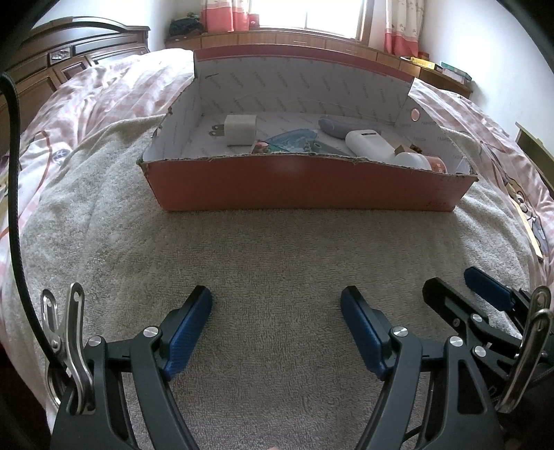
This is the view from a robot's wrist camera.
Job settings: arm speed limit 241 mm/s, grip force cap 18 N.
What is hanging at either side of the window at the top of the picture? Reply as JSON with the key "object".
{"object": "curtains"}

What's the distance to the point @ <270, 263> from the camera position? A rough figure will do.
0.13 m

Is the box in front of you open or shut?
The box is open at the top, with its contents showing.

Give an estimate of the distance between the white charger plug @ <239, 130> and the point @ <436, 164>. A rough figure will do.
0.18 m

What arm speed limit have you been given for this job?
241 mm/s

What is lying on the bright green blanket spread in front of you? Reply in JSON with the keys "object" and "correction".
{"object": "a box with small items in it", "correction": "the blanket is grey, not bright green"}

